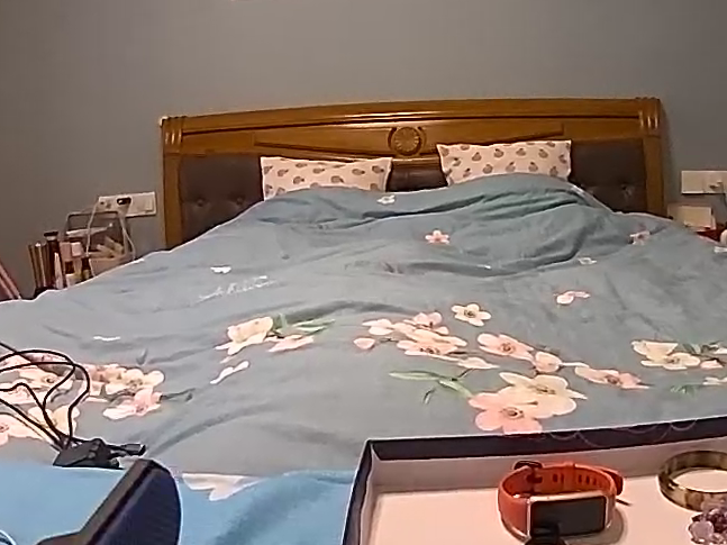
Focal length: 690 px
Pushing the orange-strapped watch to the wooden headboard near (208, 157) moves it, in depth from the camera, farther
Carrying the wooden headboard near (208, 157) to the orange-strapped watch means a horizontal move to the right in the frame.
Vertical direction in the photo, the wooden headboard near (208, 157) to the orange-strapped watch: down.
